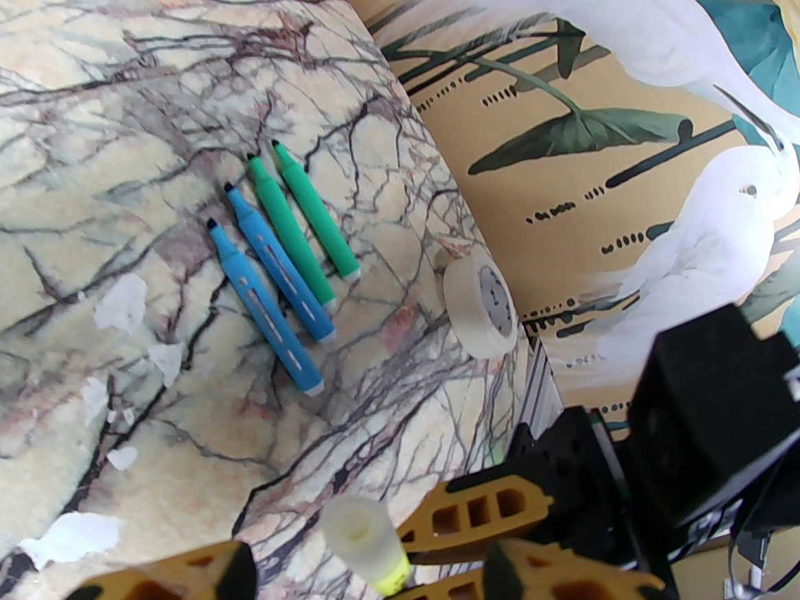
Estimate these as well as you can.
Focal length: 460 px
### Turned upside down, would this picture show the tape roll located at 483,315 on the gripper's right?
No

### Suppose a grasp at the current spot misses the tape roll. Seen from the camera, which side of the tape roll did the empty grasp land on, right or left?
Left

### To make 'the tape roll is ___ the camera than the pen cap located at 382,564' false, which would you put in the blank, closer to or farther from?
Closer to

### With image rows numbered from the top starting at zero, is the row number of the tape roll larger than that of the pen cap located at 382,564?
No

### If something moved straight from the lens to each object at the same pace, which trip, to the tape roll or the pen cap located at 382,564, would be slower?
The tape roll

